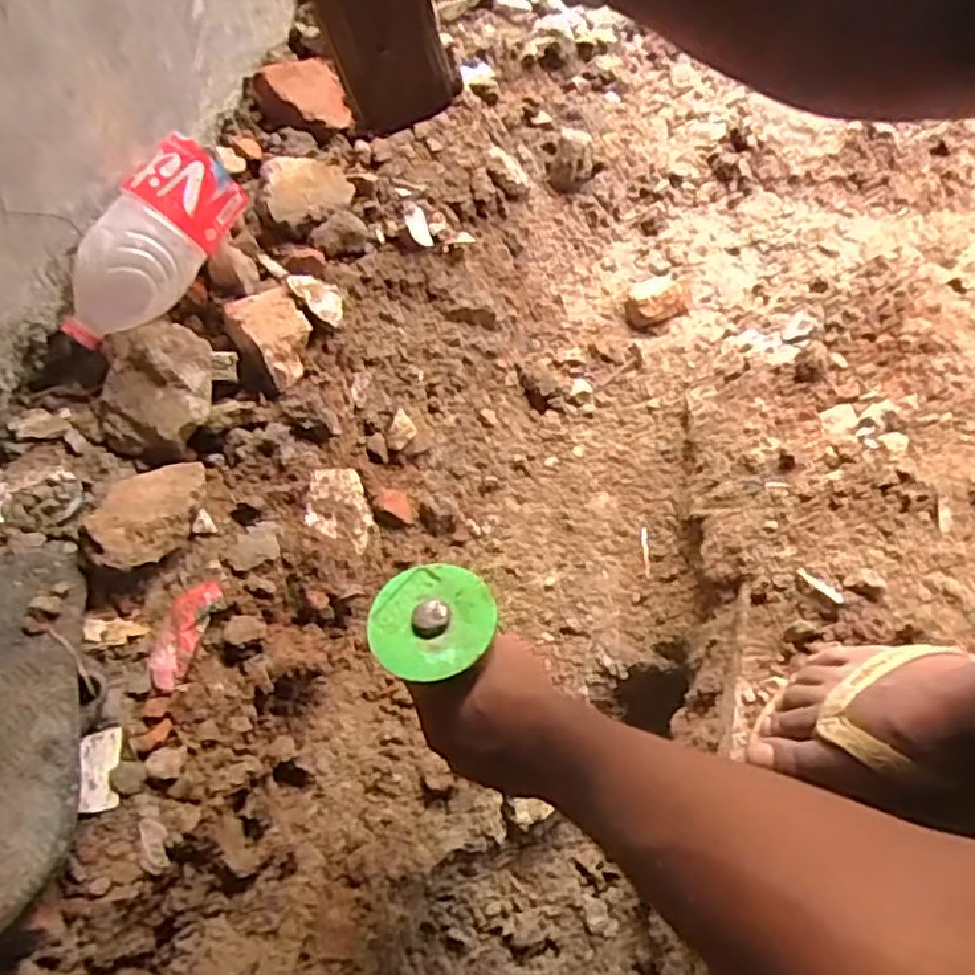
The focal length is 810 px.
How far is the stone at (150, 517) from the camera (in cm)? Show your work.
Opposite edges: (80, 530), (203, 493)
True span ≈ 9.8 cm
Span in the image = √((203 − 80)² + (530 − 493)²) = 128 px
Distance from the camera = focal length × true span ÷ span in the image = 810 × 9.8 ÷ 128 = 62.0 cm
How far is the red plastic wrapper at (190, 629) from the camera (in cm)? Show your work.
Opposite edges: (211, 579), (156, 690)
True span ≈ 9.0 cm
Span in the image = √((211 − 156)² + (690 − 579)²) = 124 px
Distance from the camera = focal length × true span ÷ span in the image = 810 × 9.0 ÷ 124 = 58.8 cm
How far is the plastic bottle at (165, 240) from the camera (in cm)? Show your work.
Opposite edges: (217, 159), (76, 340)
True span ≈ 20.1 cm
Span in the image = √((217 − 76)² + (340 − 159)²) = 229 px
Distance from the camera = focal length × true span ÷ span in the image = 810 × 20.1 ÷ 229 = 71.1 cm
